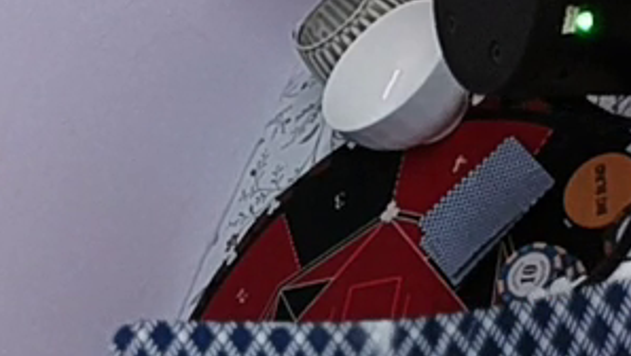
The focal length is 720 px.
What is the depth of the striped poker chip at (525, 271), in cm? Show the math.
Physical size ~ 4.6 cm
Edges: (495, 284), (570, 254)
Size in pixels = sqrt((570 - 495)**2 + (284 - 254)**2) = 81 px
Distance = focal length * physical size / size in pixels = 720 * 4.6 / 81 = 40.9 cm
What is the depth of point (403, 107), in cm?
44.9
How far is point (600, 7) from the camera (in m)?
0.16
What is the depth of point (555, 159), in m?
0.43
